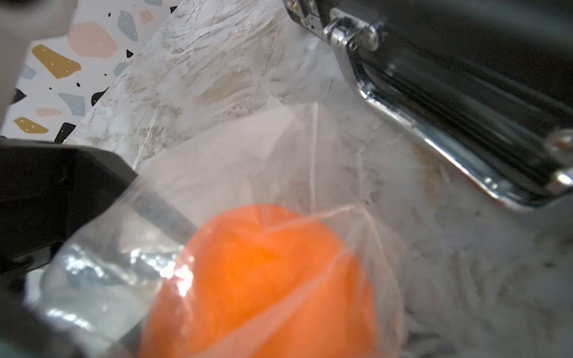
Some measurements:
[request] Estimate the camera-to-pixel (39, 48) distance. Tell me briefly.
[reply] Somewhere near 0.349m.
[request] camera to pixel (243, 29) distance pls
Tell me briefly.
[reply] 0.233m, roughly.
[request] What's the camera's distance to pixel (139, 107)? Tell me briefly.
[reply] About 0.277m from the camera.
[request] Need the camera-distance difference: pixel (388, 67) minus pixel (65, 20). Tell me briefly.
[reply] Approximately 0.035m.
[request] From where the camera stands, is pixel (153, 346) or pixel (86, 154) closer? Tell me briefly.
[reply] The closer one is pixel (153, 346).
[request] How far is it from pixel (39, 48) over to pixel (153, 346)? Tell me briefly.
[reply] Roughly 0.491m.
